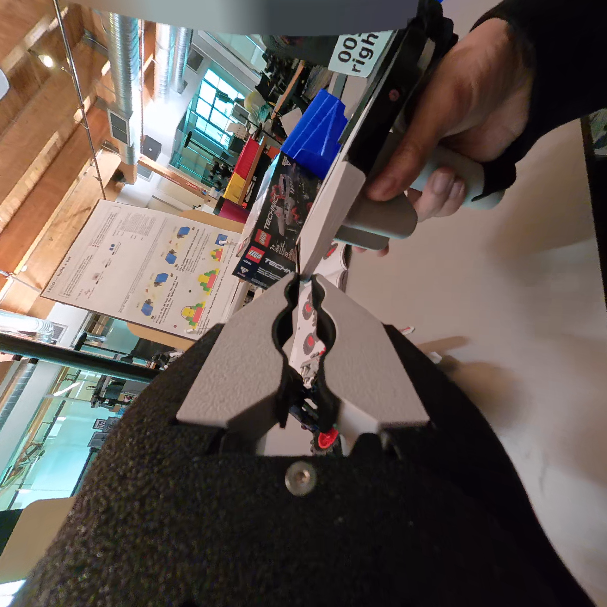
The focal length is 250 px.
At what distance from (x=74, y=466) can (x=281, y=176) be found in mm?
6499

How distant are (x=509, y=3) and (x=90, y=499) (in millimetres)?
268

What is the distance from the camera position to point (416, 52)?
125 millimetres

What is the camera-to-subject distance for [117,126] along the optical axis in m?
4.51

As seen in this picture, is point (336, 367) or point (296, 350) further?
point (296, 350)

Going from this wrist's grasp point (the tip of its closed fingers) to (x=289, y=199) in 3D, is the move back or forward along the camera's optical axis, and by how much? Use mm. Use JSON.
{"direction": "forward", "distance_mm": 435}

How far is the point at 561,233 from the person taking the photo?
0.657 feet

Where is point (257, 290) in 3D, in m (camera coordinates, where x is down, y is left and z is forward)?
(-0.043, 0.146, 0.808)

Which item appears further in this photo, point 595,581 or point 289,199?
point 289,199

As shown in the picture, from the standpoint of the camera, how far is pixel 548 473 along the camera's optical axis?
0.524 feet

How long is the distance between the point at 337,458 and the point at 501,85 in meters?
0.20

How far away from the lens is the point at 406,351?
0.09 metres

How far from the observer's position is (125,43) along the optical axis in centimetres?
339.7

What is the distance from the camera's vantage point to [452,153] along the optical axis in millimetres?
167

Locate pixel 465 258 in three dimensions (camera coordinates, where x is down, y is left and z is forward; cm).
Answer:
(-4.6, -16.6, 26.1)

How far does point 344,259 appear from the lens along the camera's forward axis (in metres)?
0.44

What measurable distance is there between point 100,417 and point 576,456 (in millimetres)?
6607

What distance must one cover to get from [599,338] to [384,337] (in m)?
0.17

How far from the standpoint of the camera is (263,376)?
0.08 meters

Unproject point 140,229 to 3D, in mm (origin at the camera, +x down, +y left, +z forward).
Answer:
(-185, 409, 639)

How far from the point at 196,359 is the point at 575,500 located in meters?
0.22

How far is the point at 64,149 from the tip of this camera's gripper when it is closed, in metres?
6.64

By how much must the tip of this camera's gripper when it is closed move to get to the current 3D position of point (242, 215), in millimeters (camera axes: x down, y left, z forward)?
(-256, 186, 626)

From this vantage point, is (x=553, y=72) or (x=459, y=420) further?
(x=553, y=72)

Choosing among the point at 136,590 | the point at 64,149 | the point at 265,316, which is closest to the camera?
the point at 136,590

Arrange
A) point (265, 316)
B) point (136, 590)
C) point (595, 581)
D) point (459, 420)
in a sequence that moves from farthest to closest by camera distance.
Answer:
1. point (595, 581)
2. point (265, 316)
3. point (459, 420)
4. point (136, 590)

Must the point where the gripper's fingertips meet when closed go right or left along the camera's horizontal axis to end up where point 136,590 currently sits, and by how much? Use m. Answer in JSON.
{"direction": "left", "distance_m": 0.025}
